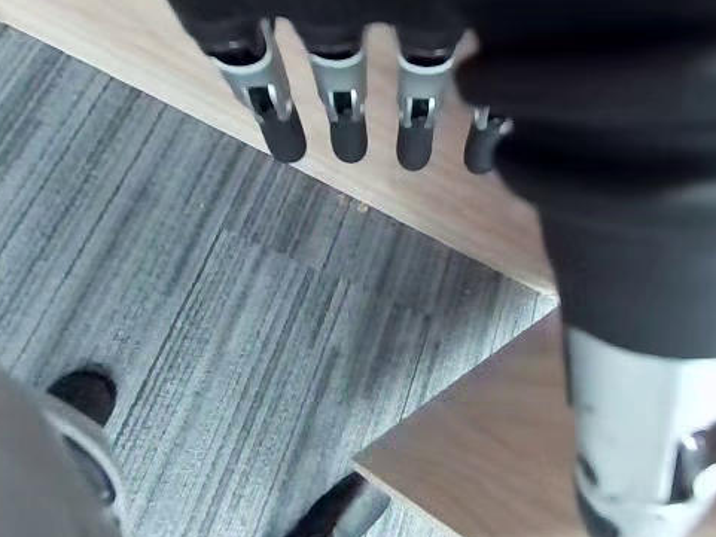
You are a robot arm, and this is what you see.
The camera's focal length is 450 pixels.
1. Tell me how far into the scene the surface at (334, 512) sits, measured from the camera. Reply in plain English.
575 mm or so.
2. Find the distance between the surface at (243, 234) and the surface at (701, 472). Reply in plain English.
Somewhere around 566 mm.
3. Find the distance between the surface at (146, 322) and the camera. Reply in plain English.
It's roughly 535 mm from the lens.
4. Which one is more in the foreground, the surface at (417, 121) or the surface at (243, 234)? Reply in plain English.
The surface at (417, 121), I think.
5. Is the surface at (701, 472) more in the foreground than the surface at (145, 269)?
Yes
6. Camera distance of the surface at (282, 252)? Reply in plain English.
597 mm or so.
